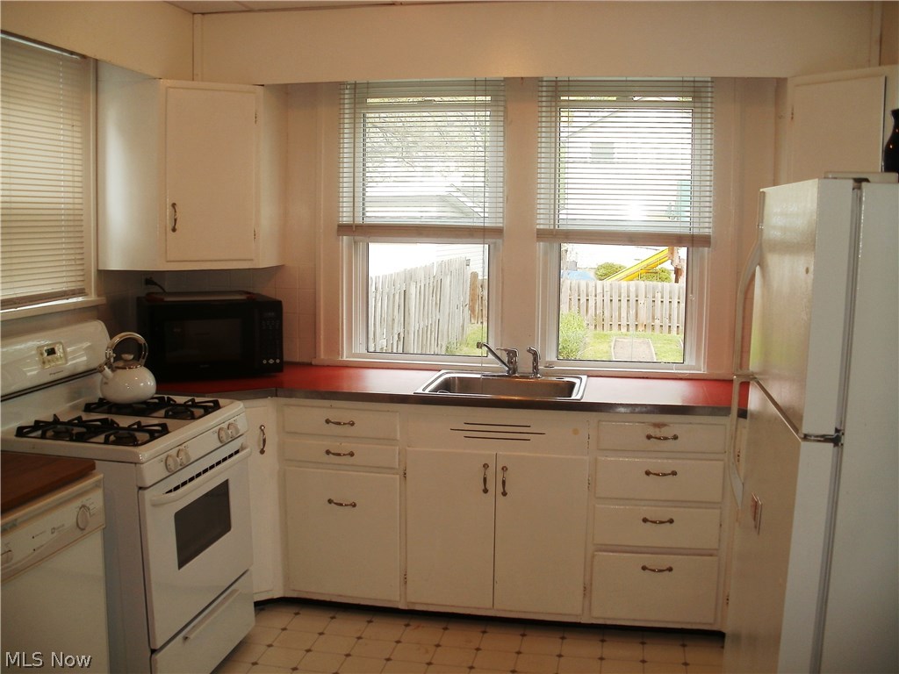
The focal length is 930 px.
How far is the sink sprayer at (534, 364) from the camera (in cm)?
388.9
